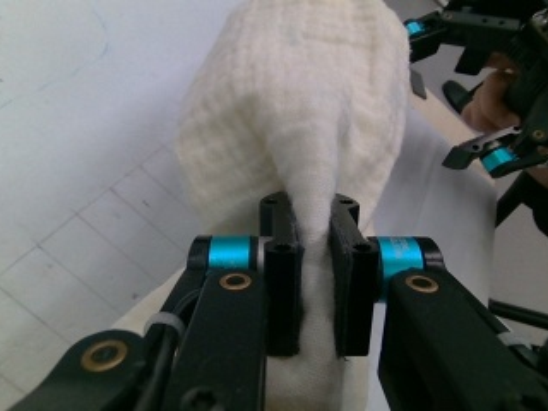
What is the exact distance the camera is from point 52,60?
18.7 centimetres

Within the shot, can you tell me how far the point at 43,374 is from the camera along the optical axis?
128 mm

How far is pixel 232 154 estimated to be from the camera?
10.2 centimetres

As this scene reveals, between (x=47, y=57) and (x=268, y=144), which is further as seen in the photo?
(x=47, y=57)

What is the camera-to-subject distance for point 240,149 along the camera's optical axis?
0.10 m

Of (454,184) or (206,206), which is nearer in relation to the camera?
(206,206)

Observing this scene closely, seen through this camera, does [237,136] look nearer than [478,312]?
No

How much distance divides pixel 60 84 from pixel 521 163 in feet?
0.83

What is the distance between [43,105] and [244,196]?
5.12 inches

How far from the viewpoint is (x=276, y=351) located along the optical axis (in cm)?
8.1

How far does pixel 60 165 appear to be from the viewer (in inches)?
6.48

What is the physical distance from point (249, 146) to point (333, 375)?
6.0 cm

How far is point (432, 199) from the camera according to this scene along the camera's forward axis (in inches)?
12.05

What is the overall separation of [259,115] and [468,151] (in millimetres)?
168

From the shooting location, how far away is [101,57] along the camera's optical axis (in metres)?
0.20

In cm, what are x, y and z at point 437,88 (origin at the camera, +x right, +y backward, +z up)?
(19.4, -44.2, 13.9)

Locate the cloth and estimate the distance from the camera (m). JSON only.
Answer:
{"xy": [300, 110], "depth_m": 0.097}

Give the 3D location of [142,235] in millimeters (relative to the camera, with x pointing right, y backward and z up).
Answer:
(-60, -169, -14)
